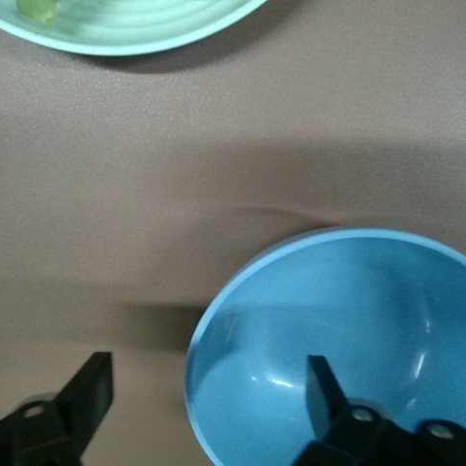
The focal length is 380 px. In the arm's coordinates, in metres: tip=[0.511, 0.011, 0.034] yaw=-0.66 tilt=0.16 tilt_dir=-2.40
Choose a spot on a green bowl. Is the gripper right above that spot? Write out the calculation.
Green bowl: at (106, 28)
Spot straight below the gripper: (210, 370)
Gap right in the image ≈ -0.041 m
Gap up in the image ≈ 0.148 m
Image right, in the arm's axes = (cos(yaw), sin(yaw)) = (cos(-0.66), sin(-0.66)) = (0.790, -0.613)
Image up, in the arm's axes = (-sin(yaw), cos(yaw)) = (0.613, 0.790)
Move = gap right · image right + gap up · image up = -0.041 · (0.790, -0.613) + 0.148 · (0.613, 0.790) = (0.058, 0.142) m
Goal = tip + move = (0.511, 0.011) + (0.058, 0.142) = (0.569, 0.153) m
Length of the move = √(0.058² + 0.142²) = 0.153 m
Lined up (within 0.02 m)? 0.153 ≥ 0.02, so no
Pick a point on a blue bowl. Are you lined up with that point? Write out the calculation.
Blue bowl: at (418, 334)
Spot straight below the gripper: (210, 370)
Gap right in the image ≈ 0.103 m
Gap up in the image ≈ 0.004 m
Image right, in the arm's axes = (cos(yaw), sin(yaw)) = (cos(-0.66), sin(-0.66)) = (0.790, -0.613)
Image up, in the arm's axes = (-sin(yaw), cos(yaw)) = (0.613, 0.790)
Move = gap right · image right + gap up · image up = 0.103 · (0.790, -0.613) + 0.004 · (0.613, 0.790) = (0.084, -0.060) m
Goal = tip + move = (0.511, 0.011) + (0.084, -0.060) = (0.595, -0.049) m
Length of the move = √(0.084² + (-0.060)²) = 0.103 m
Lined up (within 0.02 m)? 0.103 ≥ 0.02, so no
